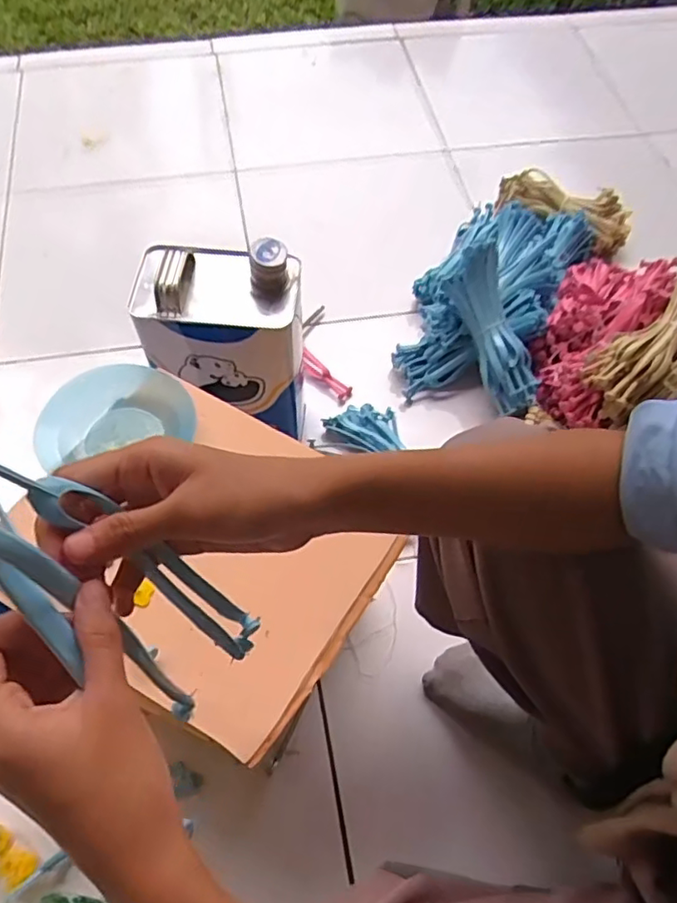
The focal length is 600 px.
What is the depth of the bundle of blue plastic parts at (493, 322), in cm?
86.7
